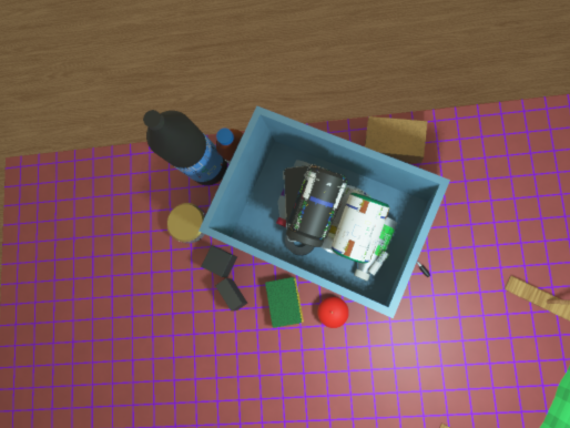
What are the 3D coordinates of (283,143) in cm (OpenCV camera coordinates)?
(-0.3, -15.4, 111.2)

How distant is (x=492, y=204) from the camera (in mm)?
1034

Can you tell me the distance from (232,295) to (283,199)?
22.0 centimetres

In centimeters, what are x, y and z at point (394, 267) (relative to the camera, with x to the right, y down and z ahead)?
(22.4, 11.0, 104.1)

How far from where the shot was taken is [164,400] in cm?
107.1

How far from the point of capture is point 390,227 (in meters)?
1.01

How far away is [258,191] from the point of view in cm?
111.0

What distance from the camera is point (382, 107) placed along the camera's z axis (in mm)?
2041

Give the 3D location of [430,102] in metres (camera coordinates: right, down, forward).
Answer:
(0.580, -0.443, 2.013)

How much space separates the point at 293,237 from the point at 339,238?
0.274 ft

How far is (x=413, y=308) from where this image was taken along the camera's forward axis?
1.02 metres

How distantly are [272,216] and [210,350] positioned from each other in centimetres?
31.0

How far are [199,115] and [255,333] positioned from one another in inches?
51.61

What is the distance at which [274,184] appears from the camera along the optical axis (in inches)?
43.61

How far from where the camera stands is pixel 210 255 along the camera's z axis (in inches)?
41.55

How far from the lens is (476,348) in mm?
995
